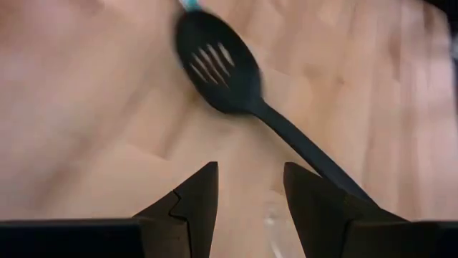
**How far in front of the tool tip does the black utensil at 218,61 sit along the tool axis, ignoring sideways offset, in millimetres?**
131 millimetres

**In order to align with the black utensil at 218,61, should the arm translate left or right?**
Left

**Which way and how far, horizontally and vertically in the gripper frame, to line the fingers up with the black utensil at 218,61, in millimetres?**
22 millimetres left; 42 millimetres up

